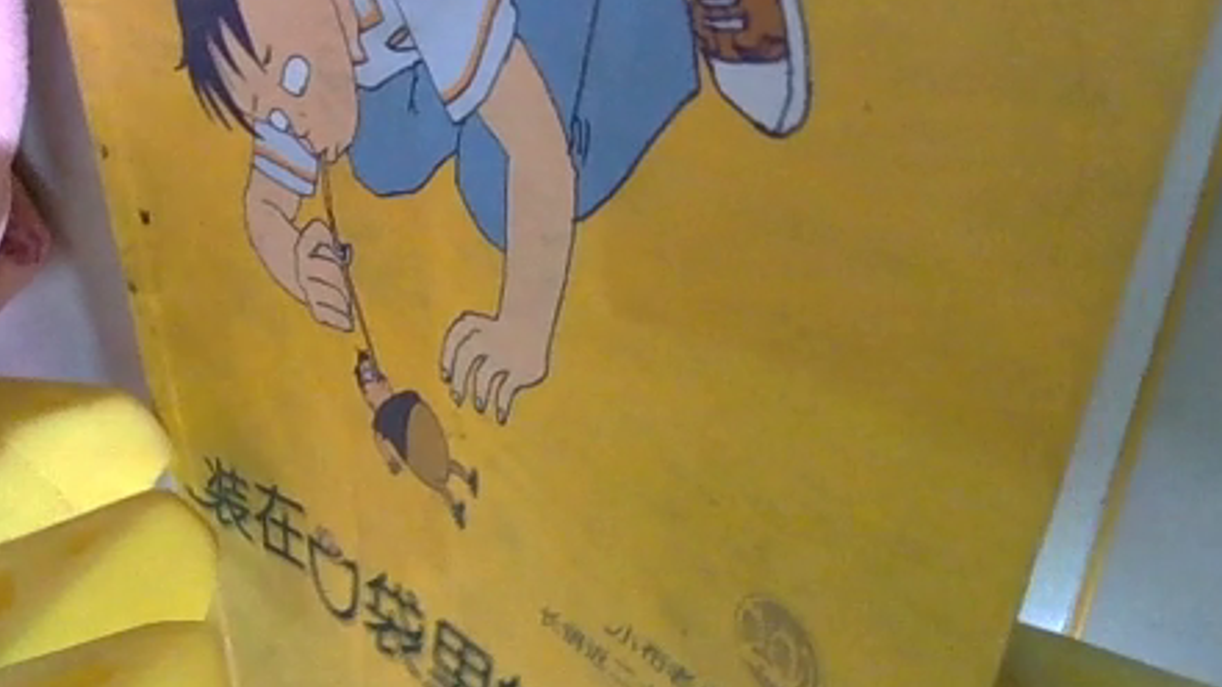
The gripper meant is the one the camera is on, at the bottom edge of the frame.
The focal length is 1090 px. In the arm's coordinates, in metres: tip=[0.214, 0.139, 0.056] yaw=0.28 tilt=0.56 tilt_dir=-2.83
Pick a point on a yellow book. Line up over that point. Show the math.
Yellow book: at (660, 65)
Where the gripper would land: (645, 589)
Error right in the image ≈ -0.001 m
Error up in the image ≈ 0.050 m
Image right, in the arm's axes = (cos(yaw), sin(yaw)) = (cos(0.28), sin(0.28)) = (0.961, 0.276)
Image up, in the arm's axes = (-sin(yaw), cos(yaw)) = (-0.276, 0.961)
Move = error right × image right + error up × image up = -0.001 × (0.961, 0.276) + 0.050 × (-0.276, 0.961) = (-0.015, 0.048) m
New position = tip + move = (0.214, 0.139) + (-0.015, 0.048) = (0.199, 0.187) m
Length of the move = √((-0.015)² + 0.048²) = 0.050 m
Lined up already (within 0.02 m)? 0.050 ≥ 0.02, so no
